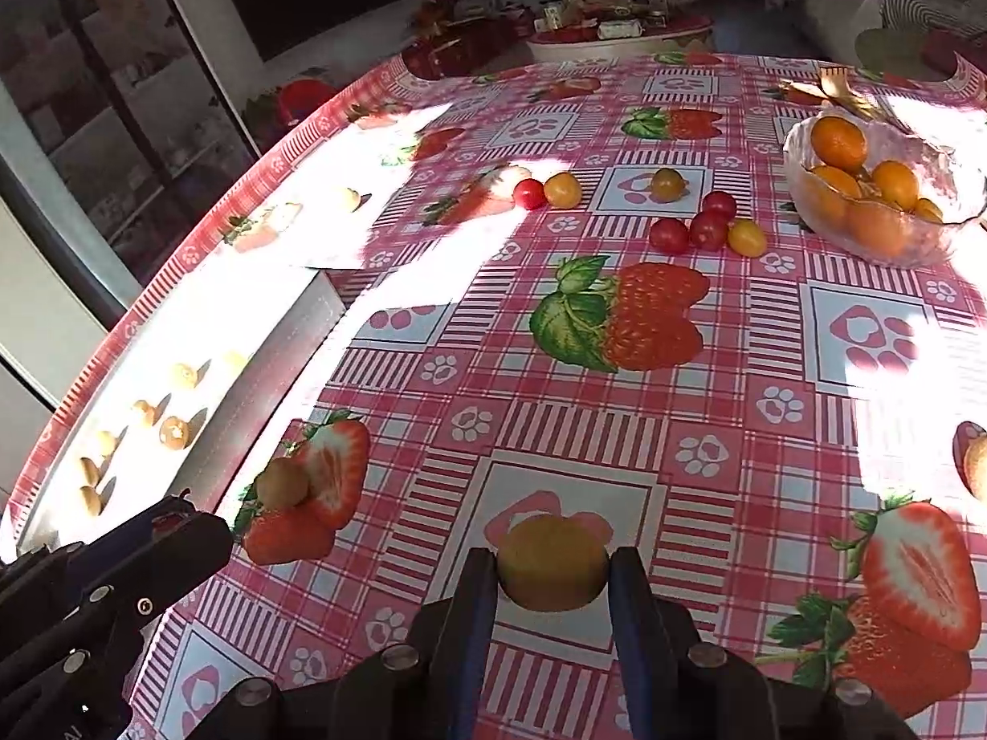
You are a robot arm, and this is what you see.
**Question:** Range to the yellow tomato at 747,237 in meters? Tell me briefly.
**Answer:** Roughly 0.219 m.

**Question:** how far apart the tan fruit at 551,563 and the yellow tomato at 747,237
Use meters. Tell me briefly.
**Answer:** Roughly 0.195 m.

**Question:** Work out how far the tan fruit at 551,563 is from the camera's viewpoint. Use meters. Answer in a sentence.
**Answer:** The tan fruit at 551,563 sits about 0.112 m away.

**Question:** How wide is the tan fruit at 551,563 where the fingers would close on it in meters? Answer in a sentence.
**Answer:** My estimate is 0.026 m.

